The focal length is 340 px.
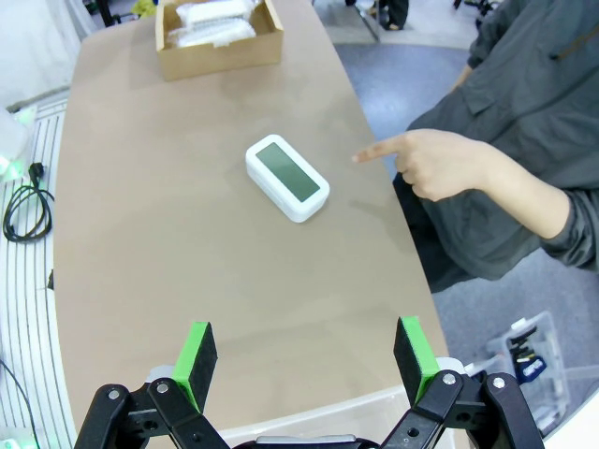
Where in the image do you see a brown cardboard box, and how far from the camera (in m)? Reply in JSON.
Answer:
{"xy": [220, 55], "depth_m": 0.585}

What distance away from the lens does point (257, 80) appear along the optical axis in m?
0.63

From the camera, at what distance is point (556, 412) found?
3.850 ft

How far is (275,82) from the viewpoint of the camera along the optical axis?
0.63 metres

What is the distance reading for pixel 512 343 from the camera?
1.35m

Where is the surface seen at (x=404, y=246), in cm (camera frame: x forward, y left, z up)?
(53.9, -17.1, -2.2)

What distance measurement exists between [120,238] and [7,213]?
1.336 feet

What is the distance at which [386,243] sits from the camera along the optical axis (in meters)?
0.54

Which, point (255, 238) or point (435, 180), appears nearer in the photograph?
point (435, 180)

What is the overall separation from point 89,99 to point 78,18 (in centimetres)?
156.8

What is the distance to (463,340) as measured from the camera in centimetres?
140.9

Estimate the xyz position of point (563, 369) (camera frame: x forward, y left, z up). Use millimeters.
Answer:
(1299, -1388, -715)

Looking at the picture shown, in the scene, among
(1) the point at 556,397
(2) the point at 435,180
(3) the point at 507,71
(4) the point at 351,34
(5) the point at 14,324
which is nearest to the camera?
(2) the point at 435,180

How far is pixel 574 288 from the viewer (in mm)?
1569

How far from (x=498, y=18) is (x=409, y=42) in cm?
193.7

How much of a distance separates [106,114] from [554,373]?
2117 mm

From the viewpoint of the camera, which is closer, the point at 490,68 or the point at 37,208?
the point at 490,68

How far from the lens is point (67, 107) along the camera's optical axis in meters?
0.57
